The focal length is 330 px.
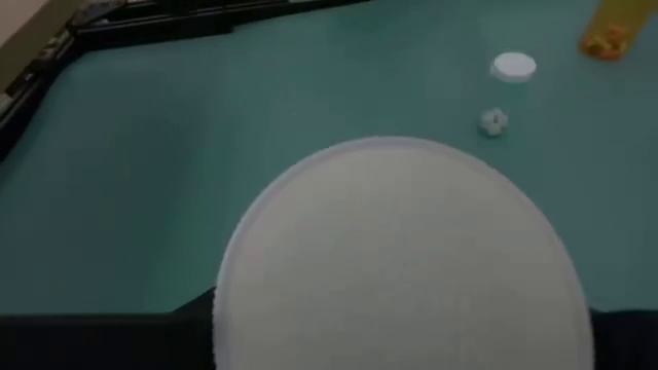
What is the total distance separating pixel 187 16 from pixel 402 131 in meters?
0.324

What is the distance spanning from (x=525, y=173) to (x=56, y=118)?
0.467m

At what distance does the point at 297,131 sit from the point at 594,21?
0.931 feet

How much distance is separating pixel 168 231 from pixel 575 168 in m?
0.309

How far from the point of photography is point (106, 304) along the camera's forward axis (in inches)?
8.96

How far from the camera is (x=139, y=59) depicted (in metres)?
0.411

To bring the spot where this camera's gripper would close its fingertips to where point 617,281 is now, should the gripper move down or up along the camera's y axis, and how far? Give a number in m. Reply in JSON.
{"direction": "down", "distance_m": 0.036}

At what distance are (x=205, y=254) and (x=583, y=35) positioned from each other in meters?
0.405

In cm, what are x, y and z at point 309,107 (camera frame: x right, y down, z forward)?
(-2.1, -7.7, 31.7)

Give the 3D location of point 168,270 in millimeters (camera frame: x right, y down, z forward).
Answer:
(-117, 59, 237)

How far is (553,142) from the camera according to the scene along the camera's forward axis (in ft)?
0.846

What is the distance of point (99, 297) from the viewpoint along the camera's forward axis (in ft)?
0.759

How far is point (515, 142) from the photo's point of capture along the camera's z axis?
26.3 cm

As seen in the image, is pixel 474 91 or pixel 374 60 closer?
pixel 474 91

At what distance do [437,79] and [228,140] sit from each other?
0.204 meters

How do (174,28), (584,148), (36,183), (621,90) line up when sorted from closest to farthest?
1. (584,148)
2. (621,90)
3. (36,183)
4. (174,28)

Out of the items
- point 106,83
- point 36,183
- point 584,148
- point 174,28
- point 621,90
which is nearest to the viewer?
point 584,148

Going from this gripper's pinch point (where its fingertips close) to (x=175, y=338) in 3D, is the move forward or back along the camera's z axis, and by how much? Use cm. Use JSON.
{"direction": "back", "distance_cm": 7.4}

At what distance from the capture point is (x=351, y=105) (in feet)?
1.022

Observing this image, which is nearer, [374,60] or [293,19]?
[374,60]

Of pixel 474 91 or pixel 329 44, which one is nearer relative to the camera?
pixel 474 91

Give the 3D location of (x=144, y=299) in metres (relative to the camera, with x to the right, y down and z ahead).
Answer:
(-0.128, 0.076, 0.226)

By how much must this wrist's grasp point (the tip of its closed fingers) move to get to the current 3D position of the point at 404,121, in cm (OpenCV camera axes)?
(5.3, -7.7, 18.1)

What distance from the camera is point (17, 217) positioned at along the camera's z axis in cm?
28.6

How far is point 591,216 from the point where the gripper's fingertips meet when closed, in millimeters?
197

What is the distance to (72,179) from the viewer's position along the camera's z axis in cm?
30.4

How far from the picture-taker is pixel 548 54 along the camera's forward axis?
317 mm
